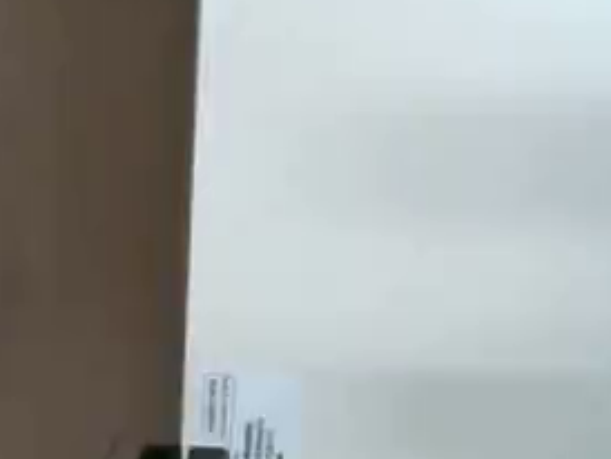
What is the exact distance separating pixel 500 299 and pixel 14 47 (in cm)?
27.4

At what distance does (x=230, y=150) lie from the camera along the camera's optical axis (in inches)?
8.07

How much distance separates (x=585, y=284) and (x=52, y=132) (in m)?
0.272

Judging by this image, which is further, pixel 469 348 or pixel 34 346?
pixel 34 346

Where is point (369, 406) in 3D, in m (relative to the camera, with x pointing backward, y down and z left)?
(-0.227, 0.046, -0.016)

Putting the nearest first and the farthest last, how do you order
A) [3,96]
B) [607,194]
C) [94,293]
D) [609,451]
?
1. [607,194]
2. [609,451]
3. [3,96]
4. [94,293]

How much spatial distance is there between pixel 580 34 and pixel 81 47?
261 mm

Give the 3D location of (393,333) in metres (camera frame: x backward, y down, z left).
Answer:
(-0.221, 0.026, -0.022)

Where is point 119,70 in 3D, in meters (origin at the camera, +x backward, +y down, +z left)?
(-0.401, -0.075, 0.088)

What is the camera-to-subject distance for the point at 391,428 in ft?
0.751

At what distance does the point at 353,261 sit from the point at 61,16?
24.2cm

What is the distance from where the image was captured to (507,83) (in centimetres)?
20.5

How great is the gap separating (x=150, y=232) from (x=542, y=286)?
0.244 metres

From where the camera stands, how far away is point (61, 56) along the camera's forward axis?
0.398m

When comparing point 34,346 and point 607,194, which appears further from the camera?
point 34,346

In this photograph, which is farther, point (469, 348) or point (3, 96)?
point (3, 96)

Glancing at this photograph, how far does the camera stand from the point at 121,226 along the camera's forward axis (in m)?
0.421

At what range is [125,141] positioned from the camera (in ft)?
1.347

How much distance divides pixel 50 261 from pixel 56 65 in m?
0.097

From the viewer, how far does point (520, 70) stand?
8.03 inches

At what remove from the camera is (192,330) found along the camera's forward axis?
0.713ft

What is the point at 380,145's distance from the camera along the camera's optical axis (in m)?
0.207

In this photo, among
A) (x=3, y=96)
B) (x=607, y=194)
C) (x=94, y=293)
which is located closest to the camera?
(x=607, y=194)
